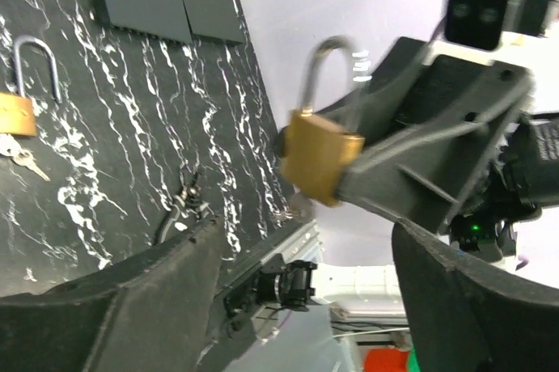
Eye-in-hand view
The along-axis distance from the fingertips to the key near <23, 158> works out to 19.2 cm.
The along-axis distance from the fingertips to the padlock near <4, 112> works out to 21.7 cm.
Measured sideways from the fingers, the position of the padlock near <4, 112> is 33.4 cm to the left.
